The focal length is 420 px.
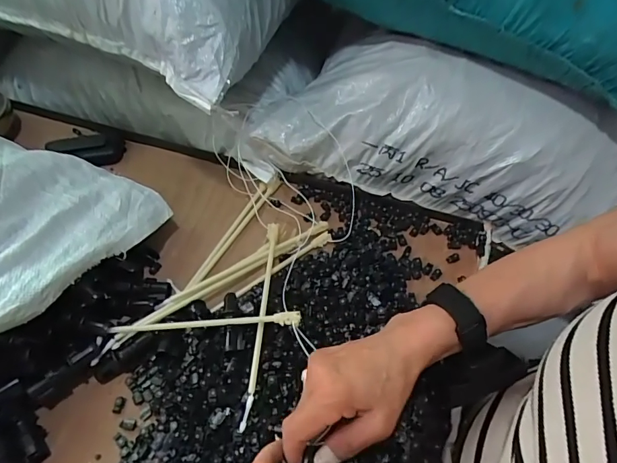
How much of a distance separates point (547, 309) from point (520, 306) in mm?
28

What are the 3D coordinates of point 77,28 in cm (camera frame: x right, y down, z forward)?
(-27.8, -24.3, 50.9)

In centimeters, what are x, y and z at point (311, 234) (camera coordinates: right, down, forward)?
(0.4, 0.4, 51.3)

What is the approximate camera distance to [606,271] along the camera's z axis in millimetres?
335

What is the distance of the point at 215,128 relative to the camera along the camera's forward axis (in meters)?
0.566

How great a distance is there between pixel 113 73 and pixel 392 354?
0.565m

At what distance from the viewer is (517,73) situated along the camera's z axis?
1.748 feet

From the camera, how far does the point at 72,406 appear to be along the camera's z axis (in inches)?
16.41

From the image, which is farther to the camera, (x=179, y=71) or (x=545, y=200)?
(x=545, y=200)

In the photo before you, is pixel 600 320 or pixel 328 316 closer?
pixel 600 320

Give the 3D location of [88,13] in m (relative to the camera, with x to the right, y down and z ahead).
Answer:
(-0.251, -0.248, 0.483)

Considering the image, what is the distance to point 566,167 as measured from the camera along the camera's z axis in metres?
0.549

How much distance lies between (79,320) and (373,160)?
0.386m

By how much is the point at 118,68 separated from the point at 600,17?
2.017 ft

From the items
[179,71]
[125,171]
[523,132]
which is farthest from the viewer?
[125,171]

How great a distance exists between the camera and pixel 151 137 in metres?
0.623

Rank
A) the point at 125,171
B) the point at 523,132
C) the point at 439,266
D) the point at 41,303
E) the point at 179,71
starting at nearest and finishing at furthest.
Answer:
the point at 41,303 → the point at 179,71 → the point at 439,266 → the point at 523,132 → the point at 125,171

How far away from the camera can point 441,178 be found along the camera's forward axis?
567mm

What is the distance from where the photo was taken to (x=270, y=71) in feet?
2.173

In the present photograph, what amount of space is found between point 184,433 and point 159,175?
0.355 metres

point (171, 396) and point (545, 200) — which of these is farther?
point (545, 200)

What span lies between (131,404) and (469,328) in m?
0.323

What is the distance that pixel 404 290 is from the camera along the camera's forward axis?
0.467m
